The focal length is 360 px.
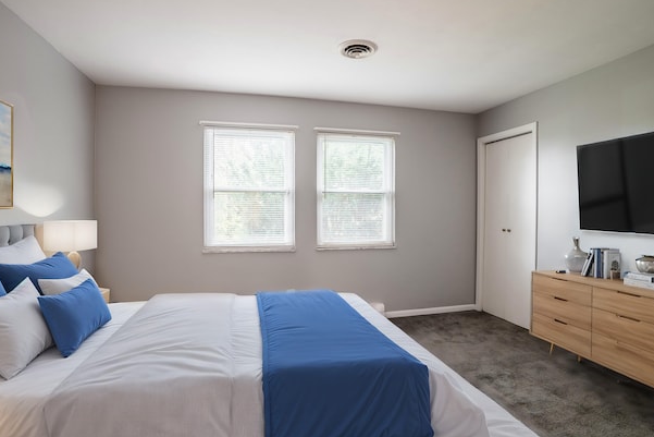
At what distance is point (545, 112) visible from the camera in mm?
3768

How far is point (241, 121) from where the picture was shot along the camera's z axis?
398 cm

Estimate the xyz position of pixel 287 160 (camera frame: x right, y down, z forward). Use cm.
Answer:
(-45, -67, 415)

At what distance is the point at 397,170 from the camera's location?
4.48 meters

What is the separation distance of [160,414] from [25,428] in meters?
0.50

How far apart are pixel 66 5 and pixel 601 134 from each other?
168 inches

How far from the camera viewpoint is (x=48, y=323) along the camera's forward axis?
1.75 metres

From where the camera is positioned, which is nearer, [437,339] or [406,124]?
[437,339]

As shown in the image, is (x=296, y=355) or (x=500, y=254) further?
(x=500, y=254)

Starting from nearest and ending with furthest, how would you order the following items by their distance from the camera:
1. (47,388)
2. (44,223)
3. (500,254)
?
(47,388) < (44,223) < (500,254)

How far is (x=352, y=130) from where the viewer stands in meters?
4.29

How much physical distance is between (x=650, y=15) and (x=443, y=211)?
266cm

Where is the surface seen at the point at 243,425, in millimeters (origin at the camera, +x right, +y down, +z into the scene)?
(-331, 816, 1420)

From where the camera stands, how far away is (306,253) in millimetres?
4202

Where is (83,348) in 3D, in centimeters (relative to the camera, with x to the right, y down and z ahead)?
(-125, 66, 183)

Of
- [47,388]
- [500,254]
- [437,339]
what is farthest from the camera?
[500,254]

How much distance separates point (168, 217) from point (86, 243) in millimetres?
1003

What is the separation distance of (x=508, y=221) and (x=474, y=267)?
0.81 meters

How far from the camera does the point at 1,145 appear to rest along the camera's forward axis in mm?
2319

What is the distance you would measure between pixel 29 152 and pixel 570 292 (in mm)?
4340

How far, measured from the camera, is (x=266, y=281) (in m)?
4.09

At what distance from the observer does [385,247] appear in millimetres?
4437

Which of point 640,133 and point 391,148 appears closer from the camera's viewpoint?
point 640,133
